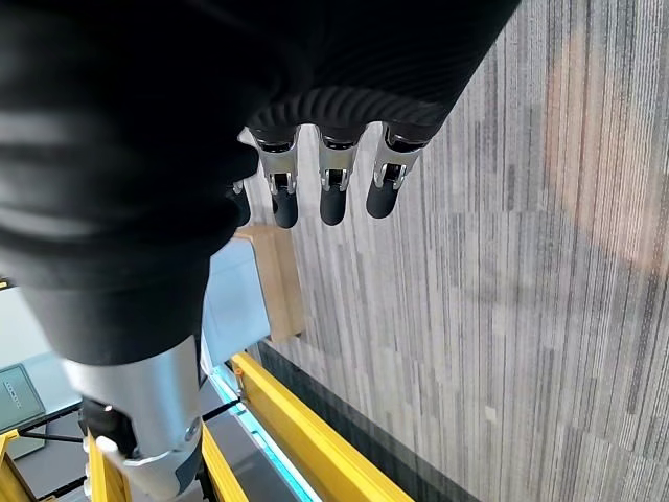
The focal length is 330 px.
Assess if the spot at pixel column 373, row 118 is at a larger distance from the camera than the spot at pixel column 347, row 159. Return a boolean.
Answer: false
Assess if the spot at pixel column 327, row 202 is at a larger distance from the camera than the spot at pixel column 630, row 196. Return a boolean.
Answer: false
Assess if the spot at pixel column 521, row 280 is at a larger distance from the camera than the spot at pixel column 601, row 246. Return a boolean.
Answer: true
